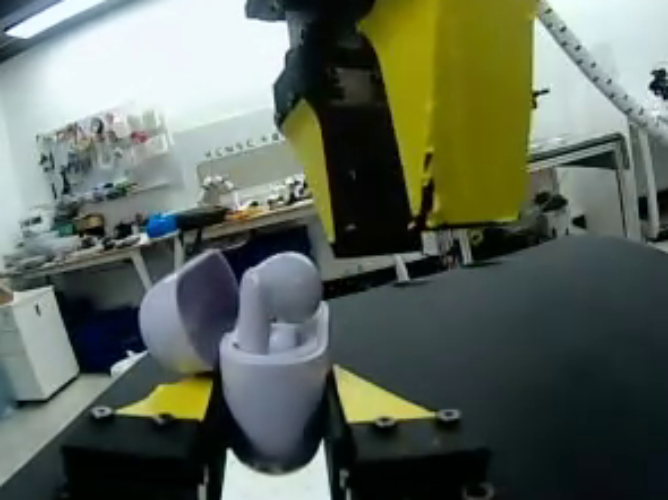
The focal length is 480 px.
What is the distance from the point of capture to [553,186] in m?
2.99

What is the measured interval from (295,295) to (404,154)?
3.7cm

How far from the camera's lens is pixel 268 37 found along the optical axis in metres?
2.99

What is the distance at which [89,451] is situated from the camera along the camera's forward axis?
2.66 inches

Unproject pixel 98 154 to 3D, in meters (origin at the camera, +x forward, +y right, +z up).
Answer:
(3.151, -1.720, 0.672)

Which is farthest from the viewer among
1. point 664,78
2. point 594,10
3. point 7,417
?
point 594,10

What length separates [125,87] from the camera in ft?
10.19

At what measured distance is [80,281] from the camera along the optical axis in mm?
3123

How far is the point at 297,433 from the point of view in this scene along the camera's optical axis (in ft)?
0.31

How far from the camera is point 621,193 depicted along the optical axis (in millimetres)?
2209

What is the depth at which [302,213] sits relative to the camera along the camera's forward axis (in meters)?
2.57

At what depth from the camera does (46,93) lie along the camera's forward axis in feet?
10.36

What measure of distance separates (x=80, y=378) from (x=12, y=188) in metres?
1.74

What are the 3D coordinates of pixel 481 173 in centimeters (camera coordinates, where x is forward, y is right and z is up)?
(6.8, 2.2, 1.1)

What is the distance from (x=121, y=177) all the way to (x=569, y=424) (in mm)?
3398

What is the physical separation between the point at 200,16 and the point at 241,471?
10.994ft

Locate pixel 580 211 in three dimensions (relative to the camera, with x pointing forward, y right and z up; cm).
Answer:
(299.4, 171.4, 21.8)

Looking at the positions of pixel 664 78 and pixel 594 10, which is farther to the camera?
pixel 594 10

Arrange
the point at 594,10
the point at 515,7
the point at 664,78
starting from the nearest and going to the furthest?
the point at 515,7 → the point at 664,78 → the point at 594,10

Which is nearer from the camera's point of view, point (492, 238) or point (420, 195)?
point (420, 195)

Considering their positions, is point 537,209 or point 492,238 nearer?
point 492,238

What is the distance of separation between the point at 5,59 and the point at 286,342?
443.1 cm

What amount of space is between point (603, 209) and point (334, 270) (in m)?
1.86
